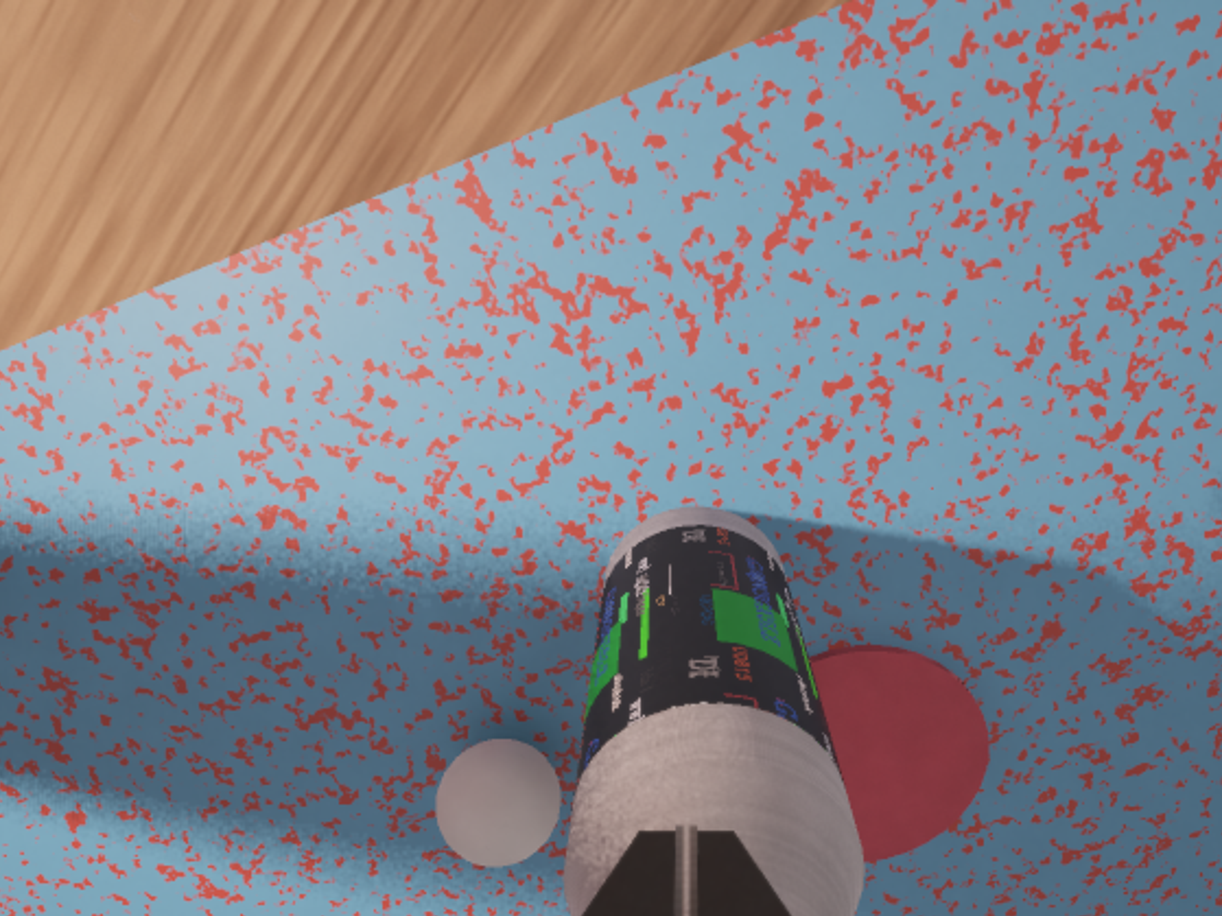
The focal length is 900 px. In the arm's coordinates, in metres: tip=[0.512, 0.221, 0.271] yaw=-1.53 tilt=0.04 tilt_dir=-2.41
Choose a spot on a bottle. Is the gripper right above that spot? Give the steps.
Bottle: pixel (711, 724)
Spot straight below the gripper: (673, 433)
Error right in the image: about 0.007 m
Error up in the image: about -0.023 m
Image right, in the arm's axes = (cos(yaw), sin(yaw)) = (cos(-1.53), sin(-1.53)) = (0.041, -0.999)
Image up, in the arm's axes = (-sin(yaw), cos(yaw)) = (0.999, 0.041)
Move = error right * image right + error up * image up = 0.007 * (0.041, -0.999) + (-0.023) * (0.999, 0.041) = (-0.023, -0.008) m
New position = tip + move = (0.512, 0.221) + (-0.023, -0.008) = (0.489, 0.213) m
Length of the move = sqrt((-0.023)^2 + (-0.008)^2) = 0.024 m
Lined up (within 0.02 m)? 0.024 >= 0.02, so no
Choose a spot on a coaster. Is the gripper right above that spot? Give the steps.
Coaster: pixel (901, 744)
Spot straight below the gripper: (673, 433)
Error right in the image: about 0.079 m
Error up in the image: about -0.110 m
Image right, in the arm's axes = (cos(yaw), sin(yaw)) = (cos(-1.53), sin(-1.53)) = (0.041, -0.999)
Image up, in the arm's axes = (-sin(yaw), cos(yaw)) = (0.999, 0.041)
Move = error right * image right + error up * image up = 0.079 * (0.041, -0.999) + (-0.110) * (0.999, 0.041) = (-0.107, -0.083) m
New position = tip + move = (0.512, 0.221) + (-0.107, -0.083) = (0.405, 0.138) m
Length of the move = sqrt((-0.107)^2 + (-0.083)^2) = 0.135 m
Lined up (within 0.02 m)? 0.135 >= 0.02, so no
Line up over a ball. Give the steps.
Ball: pixel (497, 803)
Spot straight below the gripper: (673, 433)
Error right in the image: about -0.053 m
Error up in the image: about -0.106 m
Image right, in the arm's axes = (cos(yaw), sin(yaw)) = (cos(-1.53), sin(-1.53)) = (0.041, -0.999)
Image up, in the arm's axes = (-sin(yaw), cos(yaw)) = (0.999, 0.041)
Move = error right * image right + error up * image up = -0.053 * (0.041, -0.999) + (-0.106) * (0.999, 0.041) = (-0.108, 0.049) m
New position = tip + move = (0.512, 0.221) + (-0.108, 0.049) = (0.404, 0.270) m
Length of the move = sqrt((-0.108)^2 + 0.049^2) = 0.119 m
Lined up to begin with (within 0.02 m)? 0.119 >= 0.02, so no
